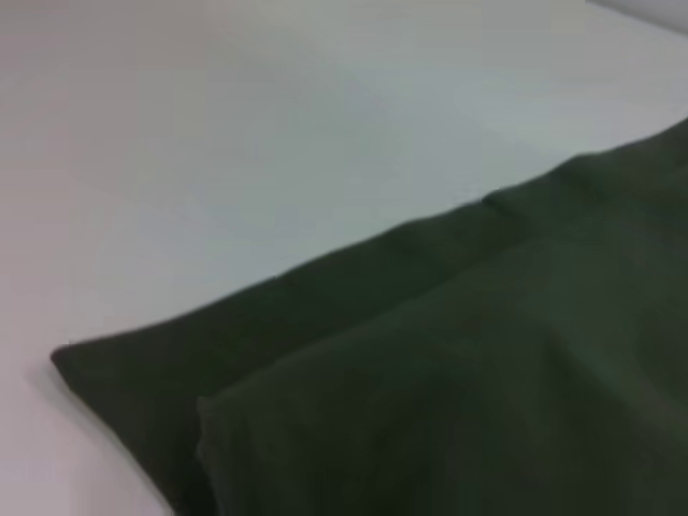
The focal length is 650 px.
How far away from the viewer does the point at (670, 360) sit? 29.5 centimeters
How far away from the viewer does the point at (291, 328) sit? 28.0 centimeters
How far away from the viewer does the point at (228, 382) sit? 25.1 centimeters
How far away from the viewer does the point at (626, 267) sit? 35.1 centimeters
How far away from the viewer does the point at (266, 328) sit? 27.8 centimeters
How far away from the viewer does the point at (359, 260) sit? 32.9 centimeters
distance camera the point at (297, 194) 38.1 centimeters
